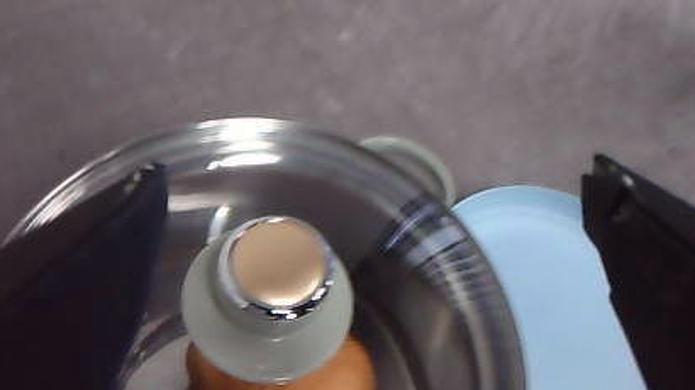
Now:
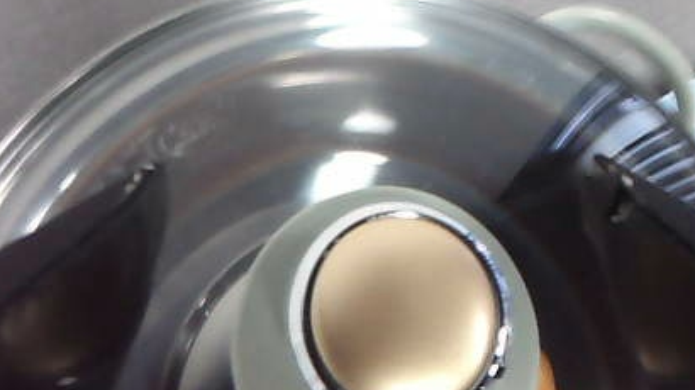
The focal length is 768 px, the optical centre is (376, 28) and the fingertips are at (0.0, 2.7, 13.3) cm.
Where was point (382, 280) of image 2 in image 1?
[267, 250]
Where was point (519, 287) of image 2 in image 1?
[340, 269]
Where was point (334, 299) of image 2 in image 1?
[243, 258]
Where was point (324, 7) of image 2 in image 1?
[217, 138]
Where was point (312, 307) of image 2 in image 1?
[232, 262]
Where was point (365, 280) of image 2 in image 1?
[258, 250]
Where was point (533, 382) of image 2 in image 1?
[344, 316]
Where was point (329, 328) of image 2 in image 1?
[241, 270]
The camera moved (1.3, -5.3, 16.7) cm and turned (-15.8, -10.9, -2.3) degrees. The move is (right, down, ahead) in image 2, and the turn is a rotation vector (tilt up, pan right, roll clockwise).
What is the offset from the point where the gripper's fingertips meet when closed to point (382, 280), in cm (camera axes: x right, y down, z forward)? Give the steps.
Same point in image 1: (267, 250)
Lens distortion: small
Without the rotation = (267, 250) rotated by (15.8, 10.9, 2.3) degrees = (412, 29)
Shift in y = 29 - 280 = -251 px
Pixels from centre = 29 - 28 = 1 px
Depth = (focal length × move down - pixels from centre × move ahead) / shift = (768 × (-5.3) - 1 × 16.7) / (-251) = (-4070.4 - 16.7) / (-251) = -4087.1 / (-251) = 16.3 cm
Right of the camera = (x - centre x) × depth / focal length = (382 - 376) × 16.3 / 768 = 0.1 cm
Down from the camera = (y - centre y) × depth / focal length = (280 - 28) × 16.3 / 768 = 5.3 cm
From the fingertips = (right, down, depth) - fingertips = (0.1, 5.3, 16.3) - (0.0, 2.7, 13.3) = (0.1, 2.6, 3.0) cm
Would the fingertips close on that exact spot? no
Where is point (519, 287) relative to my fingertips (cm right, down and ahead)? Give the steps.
Same point in image 1: (340, 269)
Lens distortion: small
Without the rotation = (340, 269) rotated by (15.8, 10.9, 2.3) degrees = (481, 52)
Shift in y = 52 - 287 = -235 px
Pixels from centre = 52 - 28 = 24 px
Depth = (focal length × move down - pixels from centre × move ahead) / shift = (768 × (-5.3) - 24 × 16.7) / (-235) = (-4070.4 - 400.8) / (-235) = -4471.2 / (-235) = 19.0 cm
Right of the camera = (x - centre x) × depth / focal length = (519 - 376) × 19.0 / 768 = 3.5 cm
Down from the camera = (y - centre y) × depth / focal length = (287 - 28) × 19.0 / 768 = 6.4 cm
From the fingertips = (right, down, depth) - fingertips = (3.5, 6.4, 19.0) - (0.0, 2.7, 13.3) = (3.5, 3.7, 5.7) cm
Would the fingertips close on that exact spot? no
